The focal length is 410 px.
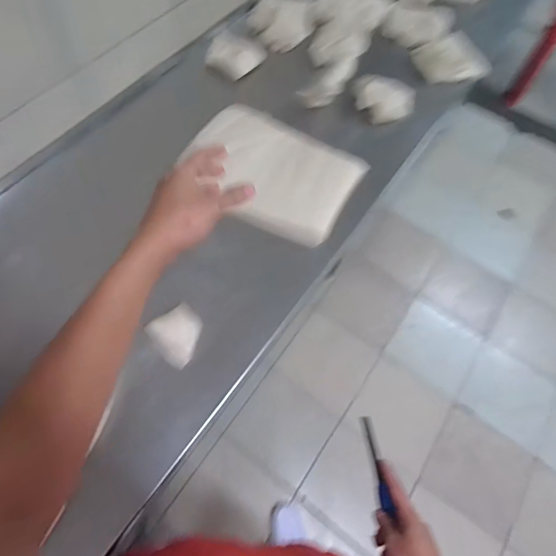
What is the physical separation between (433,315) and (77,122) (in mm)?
1401

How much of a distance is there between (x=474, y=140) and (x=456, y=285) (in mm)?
678

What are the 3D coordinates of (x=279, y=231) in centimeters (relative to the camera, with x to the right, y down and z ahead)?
(0.2, -9.4, 82.2)

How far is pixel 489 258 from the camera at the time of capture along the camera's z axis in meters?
1.928

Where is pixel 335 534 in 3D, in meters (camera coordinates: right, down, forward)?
(0.178, 0.800, 1.357)

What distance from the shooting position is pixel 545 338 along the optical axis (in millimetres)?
1949

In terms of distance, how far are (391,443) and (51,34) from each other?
1532mm

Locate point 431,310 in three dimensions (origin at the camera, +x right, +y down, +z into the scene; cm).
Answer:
(60.1, 12.2, 167.4)

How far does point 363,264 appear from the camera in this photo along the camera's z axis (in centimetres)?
164.9

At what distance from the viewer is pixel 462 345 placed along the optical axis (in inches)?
64.12

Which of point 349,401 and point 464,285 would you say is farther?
point 464,285

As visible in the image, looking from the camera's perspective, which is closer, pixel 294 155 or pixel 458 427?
pixel 294 155

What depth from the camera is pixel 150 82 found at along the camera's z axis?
949mm

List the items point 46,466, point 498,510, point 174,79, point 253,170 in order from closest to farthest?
point 46,466 < point 253,170 < point 174,79 < point 498,510

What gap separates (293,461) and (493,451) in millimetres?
646

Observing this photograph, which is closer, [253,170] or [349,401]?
[253,170]

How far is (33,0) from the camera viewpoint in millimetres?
648

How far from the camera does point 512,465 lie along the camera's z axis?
1.398 metres

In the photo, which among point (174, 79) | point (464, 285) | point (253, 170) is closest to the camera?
point (253, 170)

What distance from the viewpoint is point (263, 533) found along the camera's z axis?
131.1cm

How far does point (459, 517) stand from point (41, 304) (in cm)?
140.5

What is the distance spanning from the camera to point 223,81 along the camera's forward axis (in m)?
0.981

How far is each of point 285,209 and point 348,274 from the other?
82.3cm
